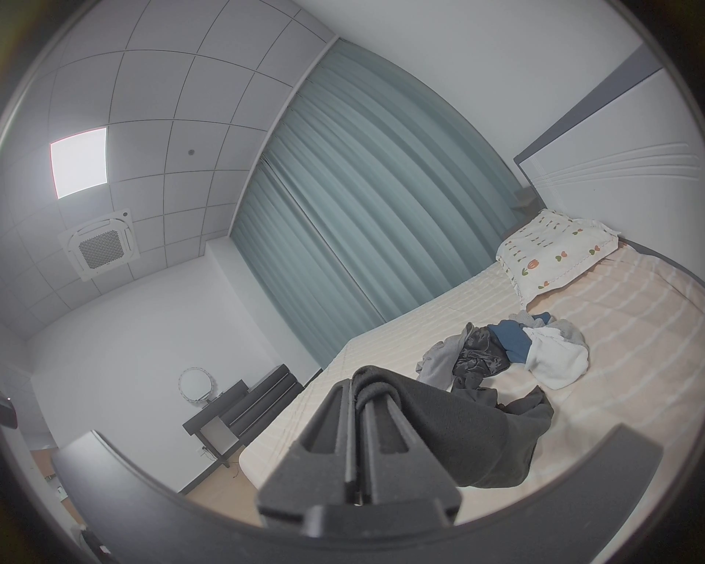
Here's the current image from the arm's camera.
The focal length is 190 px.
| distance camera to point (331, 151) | 5.3 feet |
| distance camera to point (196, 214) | 6.8 feet |
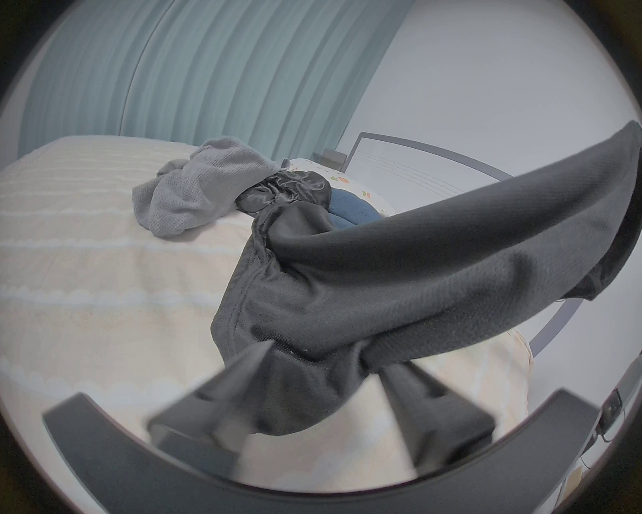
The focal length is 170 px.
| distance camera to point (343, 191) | 1.2 feet |
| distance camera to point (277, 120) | 3.5 feet |
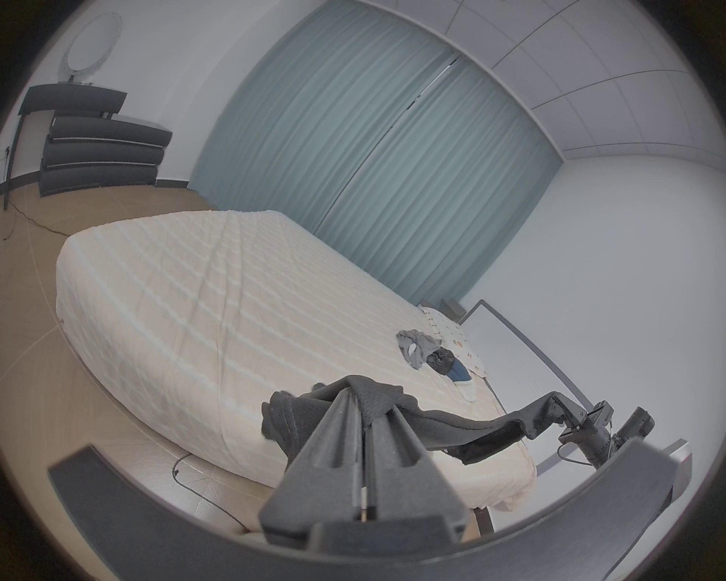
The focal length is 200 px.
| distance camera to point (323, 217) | 5.8 feet |
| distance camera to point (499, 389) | 3.5 feet |
